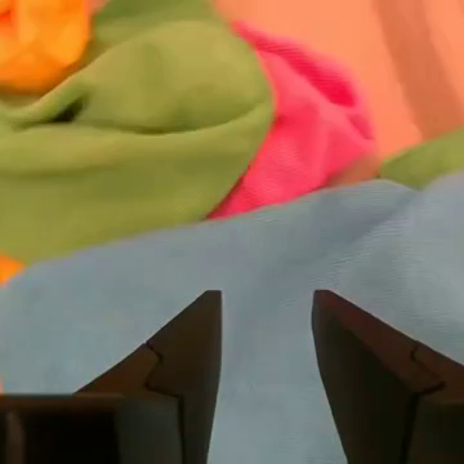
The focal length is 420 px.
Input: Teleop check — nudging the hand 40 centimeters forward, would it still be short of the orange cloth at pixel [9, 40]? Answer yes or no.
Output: no
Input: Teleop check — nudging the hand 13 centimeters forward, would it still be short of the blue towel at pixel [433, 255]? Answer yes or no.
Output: no
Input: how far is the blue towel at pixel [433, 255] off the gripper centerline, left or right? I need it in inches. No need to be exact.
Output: right: 3 inches
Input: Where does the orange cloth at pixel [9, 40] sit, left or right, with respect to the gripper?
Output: left
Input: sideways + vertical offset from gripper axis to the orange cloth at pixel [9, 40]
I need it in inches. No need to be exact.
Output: left: 7 inches, then up: 3 inches
